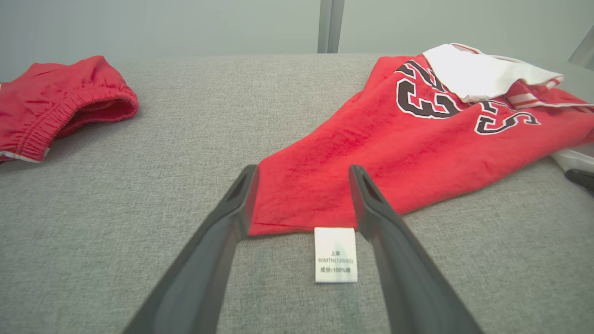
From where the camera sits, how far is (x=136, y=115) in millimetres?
234

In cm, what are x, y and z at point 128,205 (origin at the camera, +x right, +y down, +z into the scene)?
(-12.1, 3.3, 16.1)

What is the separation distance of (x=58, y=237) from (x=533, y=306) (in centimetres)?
30.7

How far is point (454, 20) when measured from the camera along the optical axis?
68.8 cm

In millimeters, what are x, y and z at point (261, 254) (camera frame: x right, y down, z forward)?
(-22, 60, 142)

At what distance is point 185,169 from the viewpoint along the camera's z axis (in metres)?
0.184

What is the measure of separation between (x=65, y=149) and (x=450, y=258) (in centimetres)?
32.4

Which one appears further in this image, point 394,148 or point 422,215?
point 394,148

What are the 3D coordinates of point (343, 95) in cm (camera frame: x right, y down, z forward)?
(5.5, -7.6, 26.6)

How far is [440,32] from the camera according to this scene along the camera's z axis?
0.710 m

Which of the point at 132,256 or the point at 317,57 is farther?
the point at 317,57

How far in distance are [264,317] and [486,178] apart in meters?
0.190

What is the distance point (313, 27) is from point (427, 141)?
1.934 feet

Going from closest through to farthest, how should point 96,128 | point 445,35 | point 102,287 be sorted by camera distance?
1. point 102,287
2. point 96,128
3. point 445,35

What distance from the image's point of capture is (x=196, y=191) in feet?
0.557

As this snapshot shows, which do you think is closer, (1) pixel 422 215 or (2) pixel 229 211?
(2) pixel 229 211

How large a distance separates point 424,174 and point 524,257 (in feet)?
0.268

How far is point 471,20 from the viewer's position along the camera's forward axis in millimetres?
692

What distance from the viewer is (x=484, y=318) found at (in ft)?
0.405

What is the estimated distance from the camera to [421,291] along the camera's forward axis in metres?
0.055

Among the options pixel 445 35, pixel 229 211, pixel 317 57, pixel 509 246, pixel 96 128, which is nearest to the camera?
pixel 229 211

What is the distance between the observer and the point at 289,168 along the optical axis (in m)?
0.166

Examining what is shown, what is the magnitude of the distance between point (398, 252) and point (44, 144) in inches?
10.38
